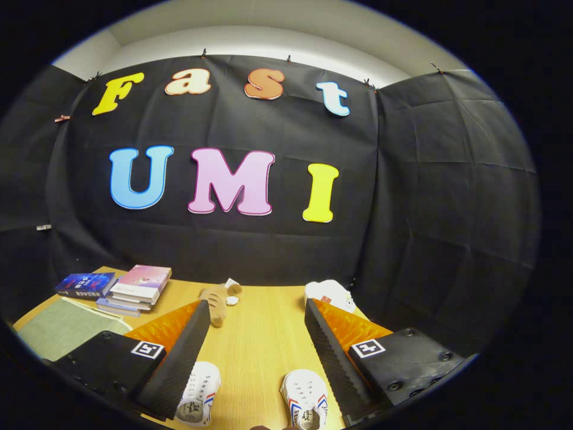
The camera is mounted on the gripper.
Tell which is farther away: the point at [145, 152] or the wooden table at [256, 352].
The point at [145, 152].
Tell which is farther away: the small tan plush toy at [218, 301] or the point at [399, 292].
The point at [399, 292].
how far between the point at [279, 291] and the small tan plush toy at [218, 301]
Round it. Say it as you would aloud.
Eleven inches.
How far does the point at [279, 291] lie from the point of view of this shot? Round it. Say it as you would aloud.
Twenty-nine inches.
